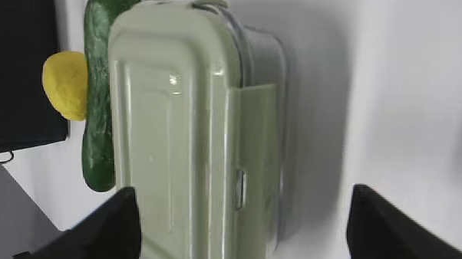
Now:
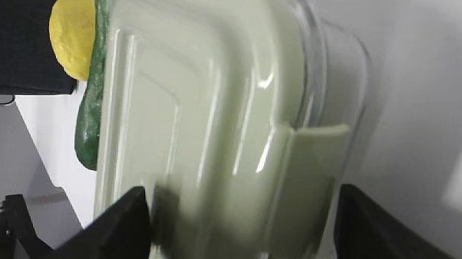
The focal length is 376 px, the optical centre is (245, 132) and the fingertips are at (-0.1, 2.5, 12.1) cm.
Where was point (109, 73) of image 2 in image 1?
[113, 94]
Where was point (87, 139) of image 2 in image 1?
[93, 163]
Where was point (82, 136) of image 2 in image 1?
[89, 162]
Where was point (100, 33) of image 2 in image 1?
[93, 74]
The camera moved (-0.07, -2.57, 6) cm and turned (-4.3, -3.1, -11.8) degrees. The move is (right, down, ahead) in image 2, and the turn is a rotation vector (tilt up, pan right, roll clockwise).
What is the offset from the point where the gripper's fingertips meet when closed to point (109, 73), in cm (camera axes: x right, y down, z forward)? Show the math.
In image 1: (113, 94)
Lens distortion: small
Corrected for the turn = (113, 94) rotated by (4.3, 3.1, 11.8) degrees = (147, 42)
Disparity in x = 147 - 109 = 38 px
Pixels from centre = 147 - 245 = -98 px
Depth = (focal length * move right - pixels from centre * move ahead) / disparity = (376 * (-0.07) - (-98) * 6) / 38 = (-26.32 - (-588)) / 38 = 561.68 / 38 = 14.8 cm
Right of the camera = (x - centre x) * depth / focal length = (109 - 245) * 14.8 / 376 = -5.4 cm
Down from the camera = (y - centre y) * depth / focal length = (73 - 132) * 14.8 / 376 = -2.3 cm
Offset = (right, down, depth) - fingertips = (-5.4, -2.3, 14.8) - (-0.1, 2.5, 12.1) = (-5.3, -4.8, 2.7) cm
If I closed now, would that point be between the fingertips? no
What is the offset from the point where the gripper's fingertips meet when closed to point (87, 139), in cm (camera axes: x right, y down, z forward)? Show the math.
In image 1: (93, 163)
Lens distortion: small
Corrected for the turn = (93, 163) rotated by (4.3, 3.1, 11.8) degrees = (116, 106)
Disparity in y = 106 - 139 = -33 px
Pixels from centre = 106 - 132 = -26 px
Depth = (focal length * move down - pixels from centre * move ahead) / disparity = (376 * (-2.57) - (-26) * 6) / (-33) = (-966.32 - (-156)) / (-33) = -810.32 / (-33) = 24.6 cm
Right of the camera = (x - centre x) * depth / focal length = (87 - 245) * 24.6 / 376 = -10.3 cm
Down from the camera = (y - centre y) * depth / focal length = (139 - 132) * 24.6 / 376 = 0.5 cm
Offset = (right, down, depth) - fingertips = (-10.3, 0.5, 24.6) - (-0.1, 2.5, 12.1) = (-10.2, -2.0, 12.5) cm
If I closed now, would that point be between the fingertips? no
